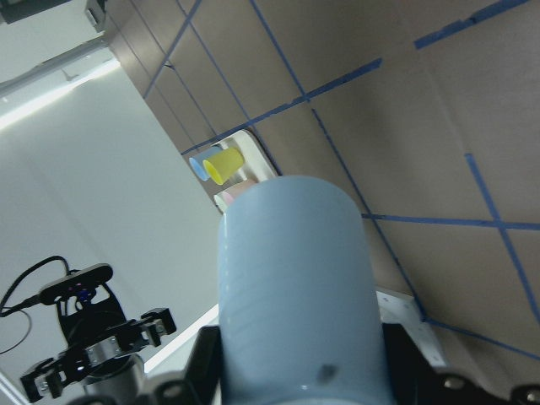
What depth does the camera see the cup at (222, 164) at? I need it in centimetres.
I'd estimate 98.3 centimetres.
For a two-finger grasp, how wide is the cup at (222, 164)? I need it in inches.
Roughly 2.6 inches.
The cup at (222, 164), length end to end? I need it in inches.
I make the cup at (222, 164) about 3.9 inches.
